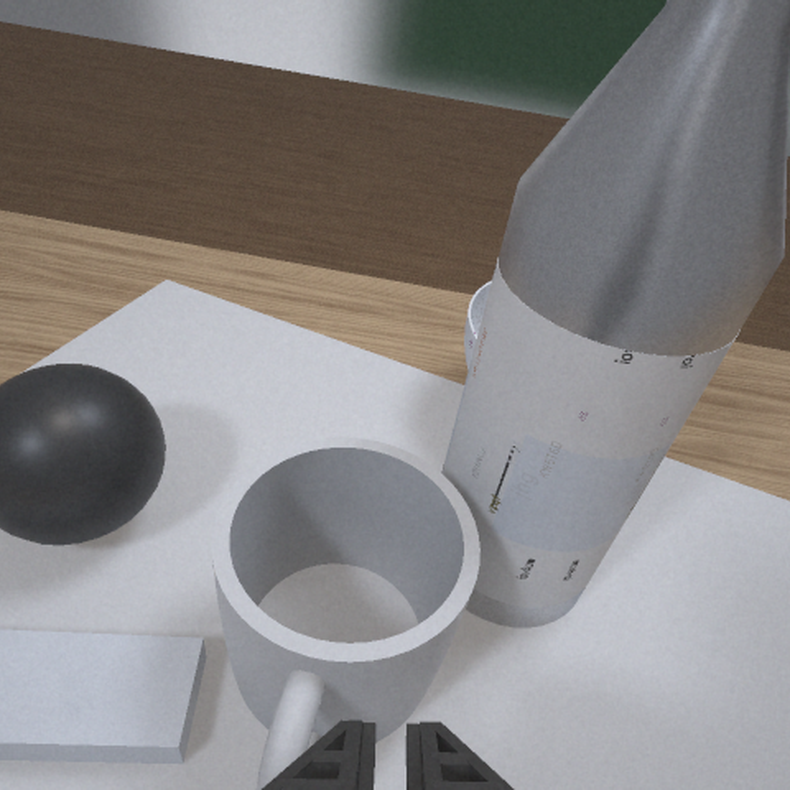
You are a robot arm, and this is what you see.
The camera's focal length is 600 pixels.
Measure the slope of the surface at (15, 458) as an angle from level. 49 deg
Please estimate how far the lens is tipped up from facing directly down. 50 deg
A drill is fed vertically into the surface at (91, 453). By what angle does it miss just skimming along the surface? 40 deg
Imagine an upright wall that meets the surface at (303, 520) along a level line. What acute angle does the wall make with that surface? 2 deg
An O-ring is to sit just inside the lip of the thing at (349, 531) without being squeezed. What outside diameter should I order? 6.7cm
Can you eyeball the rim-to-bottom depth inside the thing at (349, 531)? 6.3cm
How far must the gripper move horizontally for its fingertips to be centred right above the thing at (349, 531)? 6.8cm
